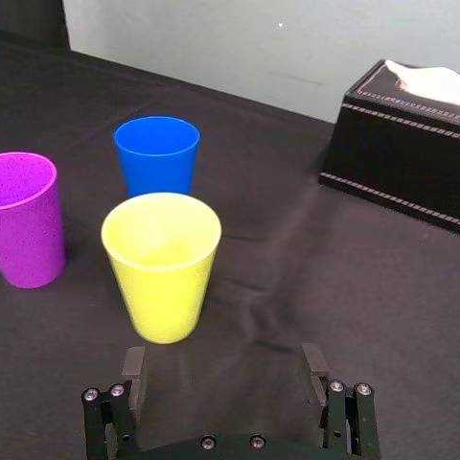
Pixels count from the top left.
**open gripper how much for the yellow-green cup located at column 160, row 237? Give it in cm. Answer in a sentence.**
The yellow-green cup located at column 160, row 237 is approximately 5.8 centimeters in width.

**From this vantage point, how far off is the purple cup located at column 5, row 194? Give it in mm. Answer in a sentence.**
The distance from the camera to the purple cup located at column 5, row 194 is 271 millimeters.

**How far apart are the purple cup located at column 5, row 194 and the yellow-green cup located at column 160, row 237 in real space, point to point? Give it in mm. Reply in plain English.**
Straight-line distance, the purple cup located at column 5, row 194 to the yellow-green cup located at column 160, row 237: 122 millimeters.

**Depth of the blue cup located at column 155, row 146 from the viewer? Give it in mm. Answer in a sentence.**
The blue cup located at column 155, row 146 has a depth from the camera of 326 millimeters.

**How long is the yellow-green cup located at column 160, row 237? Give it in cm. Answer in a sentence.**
From one end to the other, the yellow-green cup located at column 160, row 237 is roughly 9.0 centimeters.

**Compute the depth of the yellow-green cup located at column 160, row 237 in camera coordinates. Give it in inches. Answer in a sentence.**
Relative to the camera, the yellow-green cup located at column 160, row 237 sits at a depth of 9.6 inches.

